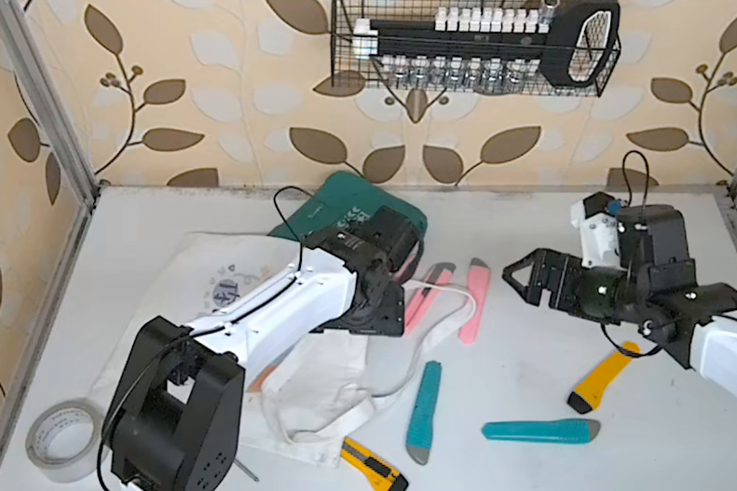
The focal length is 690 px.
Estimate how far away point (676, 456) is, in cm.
91.6
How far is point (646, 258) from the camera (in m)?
0.69
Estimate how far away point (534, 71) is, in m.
0.89
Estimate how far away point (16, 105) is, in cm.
106.7
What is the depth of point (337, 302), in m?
0.66
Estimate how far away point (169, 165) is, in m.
1.24
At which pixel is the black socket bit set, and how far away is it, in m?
(573, 40), 0.851 m
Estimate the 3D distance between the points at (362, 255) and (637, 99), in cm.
66.9
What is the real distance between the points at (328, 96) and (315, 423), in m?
0.52
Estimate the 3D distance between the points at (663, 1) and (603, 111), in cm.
19.8
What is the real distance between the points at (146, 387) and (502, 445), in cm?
54.5
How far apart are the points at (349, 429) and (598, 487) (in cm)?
33.5
